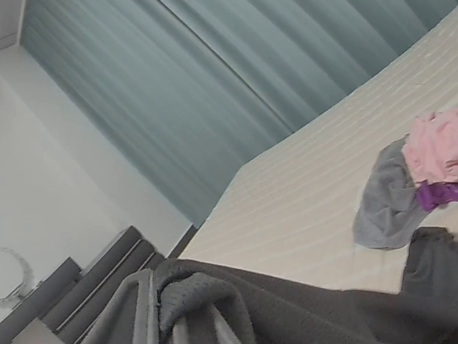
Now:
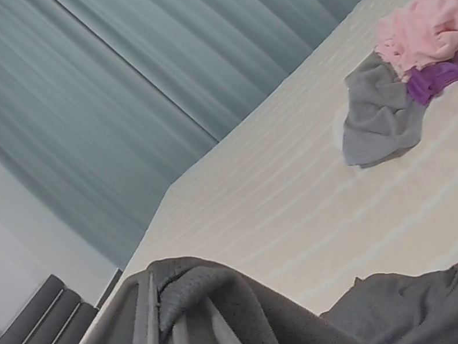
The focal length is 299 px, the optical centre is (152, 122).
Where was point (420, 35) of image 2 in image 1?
[436, 160]
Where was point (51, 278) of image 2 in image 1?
[131, 229]
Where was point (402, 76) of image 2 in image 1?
[414, 182]
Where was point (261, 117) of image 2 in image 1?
[327, 127]
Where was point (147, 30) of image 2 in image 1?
[228, 17]
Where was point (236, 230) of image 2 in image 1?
[270, 247]
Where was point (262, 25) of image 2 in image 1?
[345, 21]
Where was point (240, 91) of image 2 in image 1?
[318, 83]
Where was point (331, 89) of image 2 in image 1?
[383, 132]
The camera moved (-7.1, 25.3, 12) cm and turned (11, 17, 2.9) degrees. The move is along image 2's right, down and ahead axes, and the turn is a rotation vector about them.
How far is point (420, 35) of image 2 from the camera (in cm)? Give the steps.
Same point in image 1: (436, 160)
Lens distortion: too large to triangulate
Estimated depth: about 35.0 cm
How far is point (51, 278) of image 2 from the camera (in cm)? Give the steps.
Same point in image 1: (131, 229)
Lens distortion: too large to triangulate
Estimated depth: about 225.7 cm
